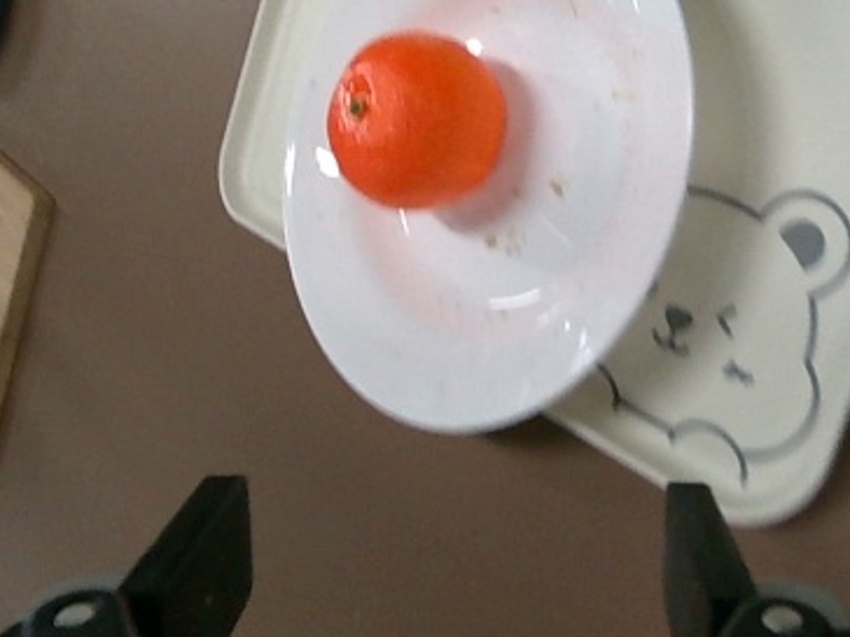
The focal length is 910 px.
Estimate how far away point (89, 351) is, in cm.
62.5
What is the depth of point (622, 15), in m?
0.336
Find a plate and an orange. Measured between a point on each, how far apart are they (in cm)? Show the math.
Plate: at (587, 304), depth ≈ 33.5 cm
Orange: at (416, 117), depth ≈ 34.9 cm
Offset in the image plane ≈ 9.5 cm
Depth offset = 34.9 - 33.5 = 1.4 cm
Straight-line distance = sqrt(offset in the image plane^2 + depth offset^2) = sqrt(9.5^2 + 1.4^2) = 9.6 cm
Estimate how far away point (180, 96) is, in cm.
58.4
